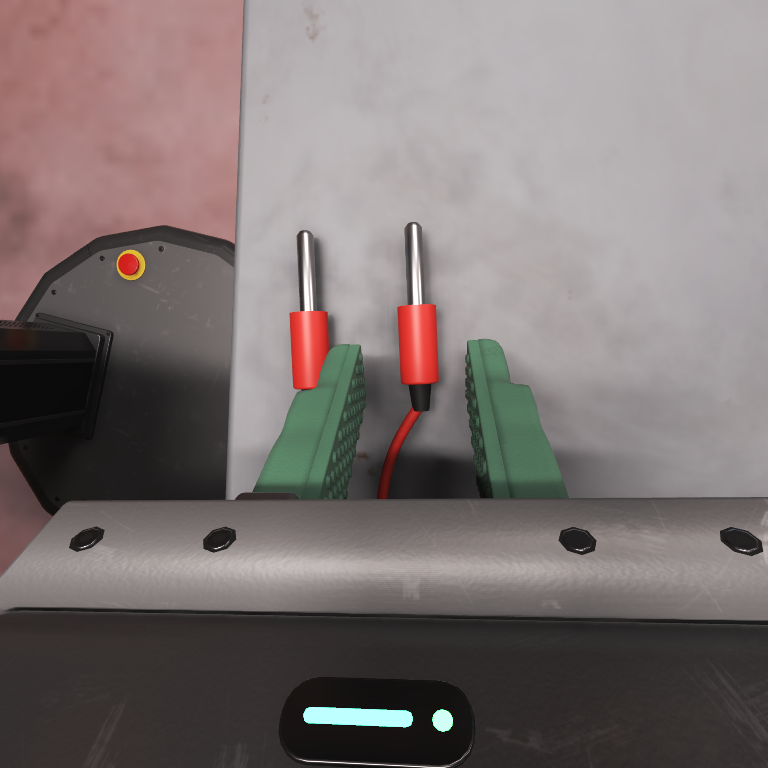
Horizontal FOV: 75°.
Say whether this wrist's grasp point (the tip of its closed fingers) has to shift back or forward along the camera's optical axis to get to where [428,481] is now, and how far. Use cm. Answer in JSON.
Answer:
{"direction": "forward", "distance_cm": 2.9}

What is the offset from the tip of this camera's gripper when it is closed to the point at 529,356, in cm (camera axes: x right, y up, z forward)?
(4.4, 0.5, 2.2)

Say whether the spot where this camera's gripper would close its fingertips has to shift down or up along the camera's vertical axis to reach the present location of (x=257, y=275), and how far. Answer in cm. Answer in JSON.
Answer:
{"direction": "up", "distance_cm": 3.7}

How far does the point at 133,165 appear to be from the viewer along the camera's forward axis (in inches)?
40.84

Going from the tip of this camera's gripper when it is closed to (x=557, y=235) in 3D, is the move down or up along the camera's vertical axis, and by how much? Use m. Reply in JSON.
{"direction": "up", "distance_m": 0.049}

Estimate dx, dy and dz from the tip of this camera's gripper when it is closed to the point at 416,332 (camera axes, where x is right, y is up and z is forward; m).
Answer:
(0.001, 0.013, 0.012)

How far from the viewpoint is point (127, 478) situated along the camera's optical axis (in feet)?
2.67

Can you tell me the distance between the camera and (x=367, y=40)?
7.25 inches

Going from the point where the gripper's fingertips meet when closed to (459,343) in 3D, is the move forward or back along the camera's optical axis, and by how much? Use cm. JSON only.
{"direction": "forward", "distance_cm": 2.5}

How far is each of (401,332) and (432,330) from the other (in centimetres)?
1.1

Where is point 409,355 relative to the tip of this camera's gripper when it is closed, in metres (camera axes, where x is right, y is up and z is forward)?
(-0.001, 0.005, 0.013)

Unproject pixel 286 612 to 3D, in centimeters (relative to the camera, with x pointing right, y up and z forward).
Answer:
(-1.2, -2.9, 6.3)

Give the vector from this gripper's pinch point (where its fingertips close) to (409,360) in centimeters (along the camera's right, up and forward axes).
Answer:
(-0.1, 0.3, 1.3)

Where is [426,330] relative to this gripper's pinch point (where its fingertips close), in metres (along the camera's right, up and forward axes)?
(0.005, 0.014, 0.012)

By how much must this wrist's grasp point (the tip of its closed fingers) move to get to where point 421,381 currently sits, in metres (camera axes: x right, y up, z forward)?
(0.003, -0.004, 0.013)

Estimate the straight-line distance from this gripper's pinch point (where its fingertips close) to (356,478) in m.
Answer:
0.06

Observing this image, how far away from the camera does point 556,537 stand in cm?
6.9

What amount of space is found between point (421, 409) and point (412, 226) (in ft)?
0.21

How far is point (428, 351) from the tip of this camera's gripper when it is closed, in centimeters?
1.6

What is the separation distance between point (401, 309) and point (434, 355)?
0.02 meters
